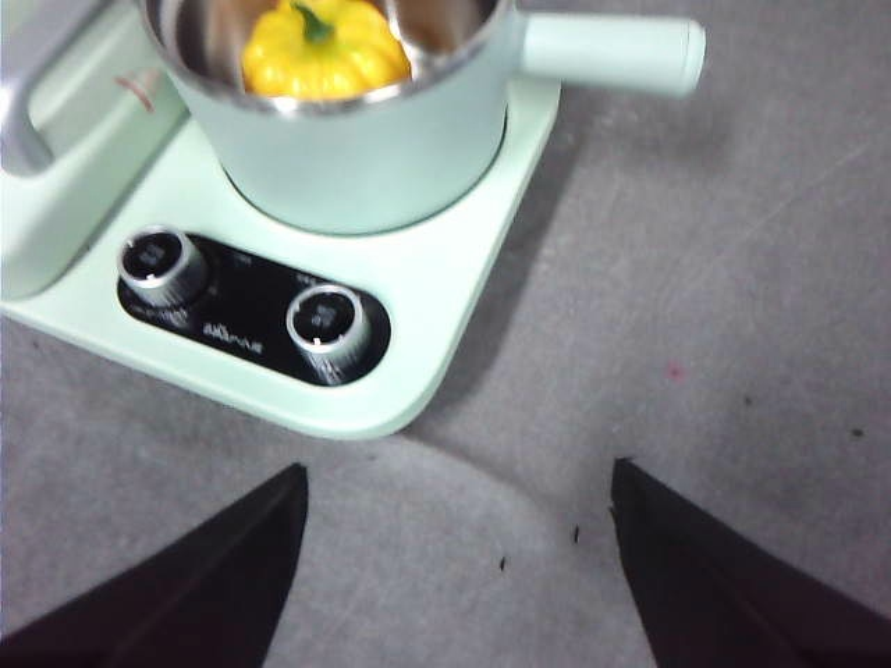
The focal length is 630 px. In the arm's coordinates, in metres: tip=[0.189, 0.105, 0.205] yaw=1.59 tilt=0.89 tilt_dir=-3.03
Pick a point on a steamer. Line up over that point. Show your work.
Steamer: at (365, 146)
Going straight down, the gripper lands at: (498, 597)
Gap right in the picture ≈ -0.044 m
Gap up in the picture ≈ 0.153 m
Picture right, in the arm's axes = (cos(yaw), sin(yaw)) = (cos(1.59), sin(1.59)) = (-0.019, 1.000)
Picture up, in the arm's axes = (-sin(yaw), cos(yaw)) = (-1.000, -0.019)
Move = gap right × picture right + gap up × picture up = -0.044 × (-0.019, 1.000) + 0.153 × (-1.000, -0.019) = (-0.152, -0.047) m
Target = tip + move = (0.189, 0.105) + (-0.152, -0.047) = (0.037, 0.058) m
Distance to move = √((-0.152)² + (-0.047)²) = 0.159 m
Already lined up (within 0.02 m)? 0.159 ≥ 0.02, so no
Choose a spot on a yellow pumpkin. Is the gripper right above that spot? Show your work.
Yellow pumpkin: at (323, 52)
Going straight down, the gripper lands at: (498, 597)
Gap right in the picture ≈ -0.071 m
Gap up in the picture ≈ 0.220 m
Picture right, in the arm's axes = (cos(yaw), sin(yaw)) = (cos(1.59), sin(1.59)) = (-0.019, 1.000)
Picture up, in the arm's axes = (-sin(yaw), cos(yaw)) = (-1.000, -0.019)
Move = gap right × picture right + gap up × picture up = -0.071 × (-0.019, 1.000) + 0.220 × (-1.000, -0.019) = (-0.219, -0.075) m
Target = tip + move = (0.189, 0.105) + (-0.219, -0.075) = (-0.030, 0.030) m
Distance to move = √((-0.219)² + (-0.075)²) = 0.231 m
Lined up (within 0.02 m)? 0.231 ≥ 0.02, so no
